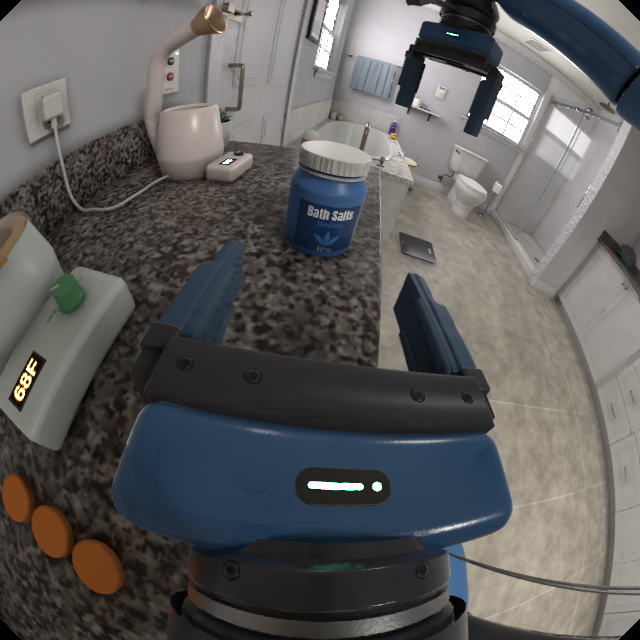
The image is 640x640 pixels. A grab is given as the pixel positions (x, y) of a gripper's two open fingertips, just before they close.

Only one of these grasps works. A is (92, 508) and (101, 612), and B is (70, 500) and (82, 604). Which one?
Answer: A

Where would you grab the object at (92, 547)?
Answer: [[95, 528], [107, 601]]

